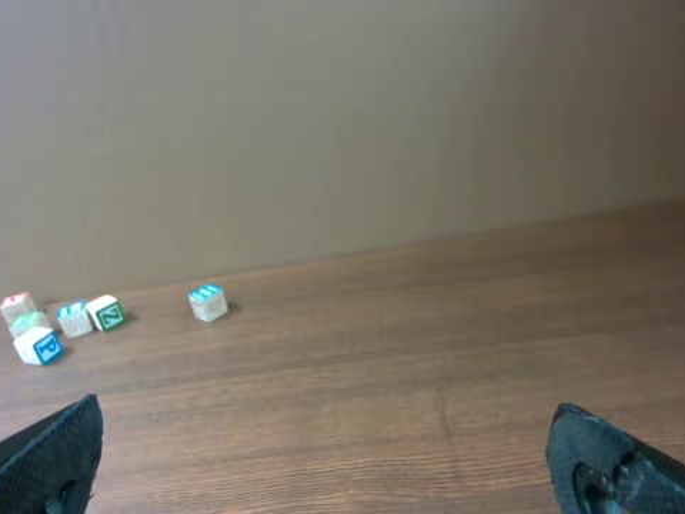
Q1. Camera-to-surface at (x=608, y=150) range? Answer in centimetres. Digits only.
A1. 61.3

Q2. So which is further, the surface at (x=40, y=379) or the surface at (x=531, y=229)?
A2. surface at (x=531, y=229)

Q3. Camera distance of the surface at (x=386, y=359)? Answer in centimetres. Digits only.
A3. 42.6

Q4. How much distance separates the camera from the surface at (x=246, y=162)? Answer in centimetres. Digits only.
A4. 58.5

Q5. How far away from the viewer does the surface at (x=368, y=170) sit? Answer in centimetres. Digits only.
A5. 60.1

Q6. Taking depth into account, what's the distance between the surface at (x=386, y=359) and the surface at (x=608, y=150)? Answer in centimetres. Digits only.
A6. 42.8

Q7. I want to know how far the surface at (x=217, y=207) is from the camera. Answer in centimetres. Digits only.
A7. 60.9

Q8. Roughly how far is the surface at (x=40, y=379) from the surface at (x=246, y=162) in the actual scene? Answer in centimetres. Digits only.
A8. 33.6

